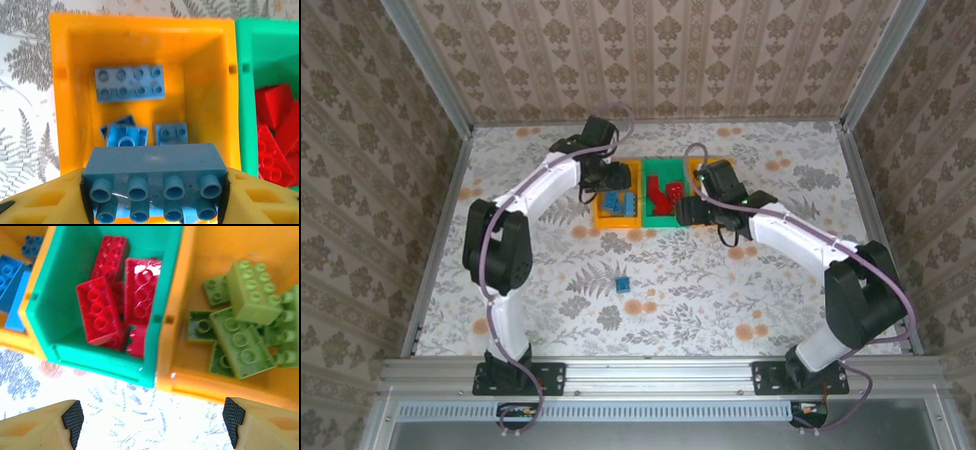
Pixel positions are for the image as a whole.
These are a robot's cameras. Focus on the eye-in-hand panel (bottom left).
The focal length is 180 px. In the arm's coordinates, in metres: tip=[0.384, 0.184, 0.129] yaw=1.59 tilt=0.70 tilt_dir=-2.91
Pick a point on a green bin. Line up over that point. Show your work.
Green bin: at (150, 345)
Going straight down, the gripper lands at: (169, 394)
Error right in the image ≈ -0.007 m
Error up in the image ≈ 0.040 m
Image right, in the arm's axes = (cos(yaw), sin(yaw)) = (cos(1.59), sin(1.59)) = (-0.019, 1.000)
Image up, in the arm's axes = (-sin(yaw), cos(yaw)) = (-1.000, -0.019)
Move = error right * image right + error up * image up = -0.007 * (-0.019, 1.000) + 0.040 * (-1.000, -0.019) = (-0.040, -0.008) m
New position = tip + move = (0.384, 0.184) + (-0.040, -0.008) = (0.344, 0.176) m
Length of the move = sqrt((-0.040)^2 + (-0.008)^2) = 0.041 m
Lined up before the move (within 0.02 m)? 0.041 >= 0.02, so no
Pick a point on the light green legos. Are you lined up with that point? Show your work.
Light green legos: at (243, 333)
Going straight down, the gripper lands at: (169, 394)
Error right in the image ≈ 0.070 m
Error up in the image ≈ 0.053 m
Image right, in the arm's axes = (cos(yaw), sin(yaw)) = (cos(1.59), sin(1.59)) = (-0.019, 1.000)
Image up, in the arm's axes = (-sin(yaw), cos(yaw)) = (-1.000, -0.019)
Move = error right * image right + error up * image up = 0.070 * (-0.019, 1.000) + 0.053 * (-1.000, -0.019) = (-0.054, 0.069) m
New position = tip + move = (0.384, 0.184) + (-0.054, 0.069) = (0.330, 0.253) m
Length of the move = sqrt((-0.054)^2 + 0.069^2) = 0.088 m
Lined up (within 0.02 m)? 0.088 >= 0.02, so no
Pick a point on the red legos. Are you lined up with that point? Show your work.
Red legos: at (110, 296)
Going straight down, the gripper lands at: (169, 394)
Error right in the image ≈ -0.050 m
Error up in the image ≈ 0.097 m
Image right, in the arm's axes = (cos(yaw), sin(yaw)) = (cos(1.59), sin(1.59)) = (-0.019, 1.000)
Image up, in the arm's axes = (-sin(yaw), cos(yaw)) = (-1.000, -0.019)
Move = error right * image right + error up * image up = -0.050 * (-0.019, 1.000) + 0.097 * (-1.000, -0.019) = (-0.096, -0.052) m
New position = tip + move = (0.384, 0.184) + (-0.096, -0.052) = (0.288, 0.132) m
Length of the move = sqrt((-0.096)^2 + (-0.052)^2) = 0.109 m
Lined up (within 0.02 m)? 0.109 >= 0.02, so no
